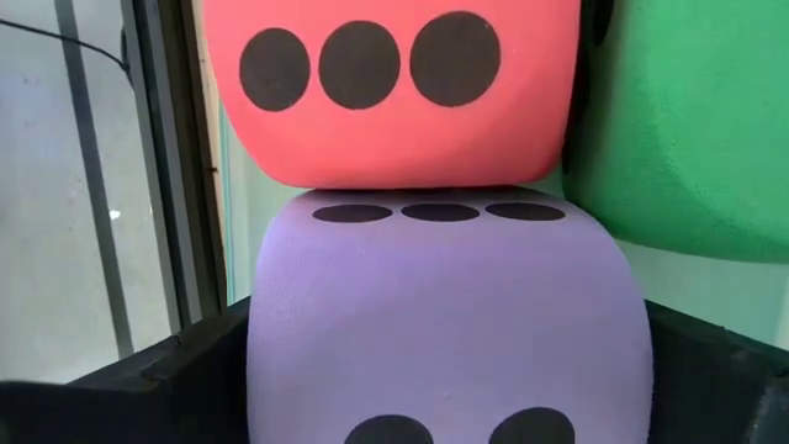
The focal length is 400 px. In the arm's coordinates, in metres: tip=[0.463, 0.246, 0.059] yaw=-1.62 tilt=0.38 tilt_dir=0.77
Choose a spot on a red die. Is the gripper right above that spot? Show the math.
Red die: at (388, 91)
Where the gripper would land: (434, 295)
Offset right in the image ≈ -0.001 m
Offset up in the image ≈ 0.046 m
Image right, in the arm's axes = (cos(yaw), sin(yaw)) = (cos(-1.62), sin(-1.62)) = (-0.049, -0.999)
Image up, in the arm's axes = (-sin(yaw), cos(yaw)) = (0.999, -0.049)
Move = offset right × image right + offset up × image up = -0.001 × (-0.049, -0.999) + 0.046 × (0.999, -0.049) = (0.046, -0.001) m
Target = tip + move = (0.463, 0.246) + (0.046, -0.001) = (0.509, 0.245) m
Distance to move = √(0.046² + (-0.001)²) = 0.046 m
Lined up (within 0.02 m)? 0.046 ≥ 0.02, so no
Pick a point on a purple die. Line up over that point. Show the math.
Purple die: at (450, 322)
Where the gripper would land: (434, 295)
Offset right in the image ≈ 0.011 m
Offset up in the image ≈ 0.008 m (measured parallel to the ground, though from here the point appears below the landing spot)
Image right, in the arm's axes = (cos(yaw), sin(yaw)) = (cos(-1.62), sin(-1.62)) = (-0.049, -0.999)
Image up, in the arm's axes = (-sin(yaw), cos(yaw)) = (0.999, -0.049)
Move = offset right × image right + offset up × image up = 0.011 × (-0.049, -0.999) + 0.008 × (0.999, -0.049) = (0.007, -0.011) m
Target = tip + move = (0.463, 0.246) + (0.007, -0.011) = (0.470, 0.235) m
Distance to move = √(0.007² + (-0.011)²) = 0.013 m
Lined up before moving (within 0.02 m)? 0.013 < 0.02, so yes
